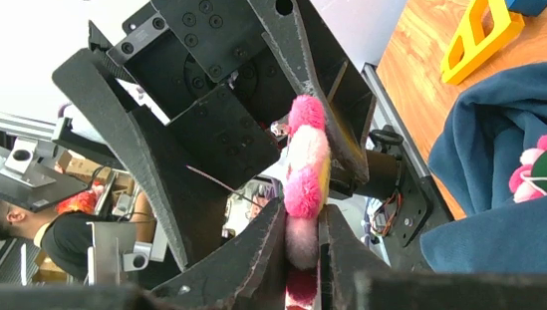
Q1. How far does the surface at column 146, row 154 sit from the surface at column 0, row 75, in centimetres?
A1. 73.0cm

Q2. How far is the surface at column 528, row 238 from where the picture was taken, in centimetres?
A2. 18.5cm

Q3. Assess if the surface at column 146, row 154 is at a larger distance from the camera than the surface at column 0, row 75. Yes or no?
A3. no

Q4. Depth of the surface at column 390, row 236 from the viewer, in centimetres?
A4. 55.6cm

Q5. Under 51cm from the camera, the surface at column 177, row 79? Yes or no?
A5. yes

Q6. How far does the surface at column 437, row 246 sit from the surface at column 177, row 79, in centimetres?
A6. 15.9cm

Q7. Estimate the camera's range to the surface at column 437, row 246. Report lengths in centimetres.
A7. 20.6cm

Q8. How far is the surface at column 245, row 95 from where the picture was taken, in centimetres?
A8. 22.7cm

